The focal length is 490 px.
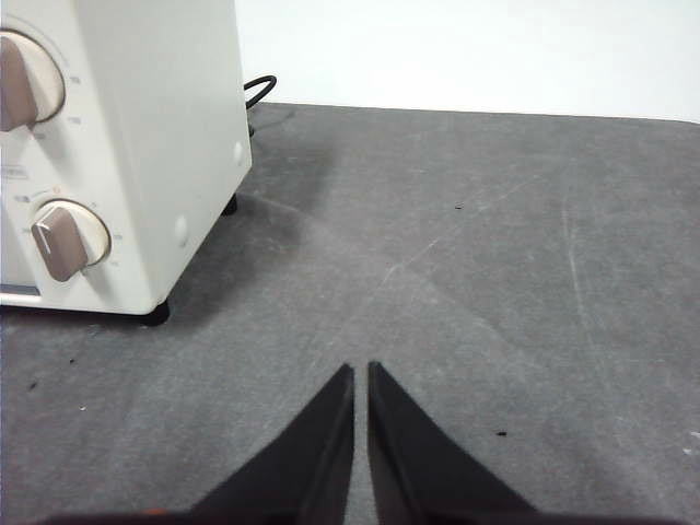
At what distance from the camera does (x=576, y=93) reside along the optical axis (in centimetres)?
66.0

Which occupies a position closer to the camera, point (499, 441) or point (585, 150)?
point (499, 441)

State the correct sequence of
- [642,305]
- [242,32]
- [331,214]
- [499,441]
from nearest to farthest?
[499,441] < [642,305] < [331,214] < [242,32]

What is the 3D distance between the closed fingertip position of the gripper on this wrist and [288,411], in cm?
14.6

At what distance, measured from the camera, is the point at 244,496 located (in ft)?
0.226

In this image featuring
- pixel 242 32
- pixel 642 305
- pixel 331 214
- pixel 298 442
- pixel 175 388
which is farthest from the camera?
pixel 242 32

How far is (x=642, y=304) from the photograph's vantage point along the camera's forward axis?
13.35 inches

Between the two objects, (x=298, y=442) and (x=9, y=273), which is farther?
(x=9, y=273)

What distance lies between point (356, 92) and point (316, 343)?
479 mm

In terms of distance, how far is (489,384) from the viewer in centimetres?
27.6

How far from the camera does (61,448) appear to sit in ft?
0.767

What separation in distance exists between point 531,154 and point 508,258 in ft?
0.763

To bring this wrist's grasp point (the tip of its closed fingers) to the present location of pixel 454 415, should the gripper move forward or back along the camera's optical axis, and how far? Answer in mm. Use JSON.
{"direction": "forward", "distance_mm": 134}

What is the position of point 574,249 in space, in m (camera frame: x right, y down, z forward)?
(0.172, -0.009, 0.395)

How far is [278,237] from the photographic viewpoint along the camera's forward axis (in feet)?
1.304

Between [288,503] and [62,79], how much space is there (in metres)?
0.204

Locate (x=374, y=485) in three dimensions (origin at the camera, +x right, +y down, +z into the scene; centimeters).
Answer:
(0.3, 4.9, 10.8)

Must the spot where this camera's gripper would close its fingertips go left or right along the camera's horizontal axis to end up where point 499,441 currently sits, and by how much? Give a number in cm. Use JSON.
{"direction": "right", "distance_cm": 6.9}

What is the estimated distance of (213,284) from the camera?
1.125ft

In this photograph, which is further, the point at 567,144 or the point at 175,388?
the point at 567,144

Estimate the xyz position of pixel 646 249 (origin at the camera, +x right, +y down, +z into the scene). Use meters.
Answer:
(0.232, -0.009, 0.399)

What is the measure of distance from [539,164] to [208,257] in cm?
36.8

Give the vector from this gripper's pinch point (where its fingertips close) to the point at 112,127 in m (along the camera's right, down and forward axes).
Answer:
(-0.109, -0.088, 0.093)

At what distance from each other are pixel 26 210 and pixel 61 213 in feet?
0.070

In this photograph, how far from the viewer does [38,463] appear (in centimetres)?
22.7

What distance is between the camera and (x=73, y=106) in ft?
0.681

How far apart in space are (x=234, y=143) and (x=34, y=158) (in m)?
0.173
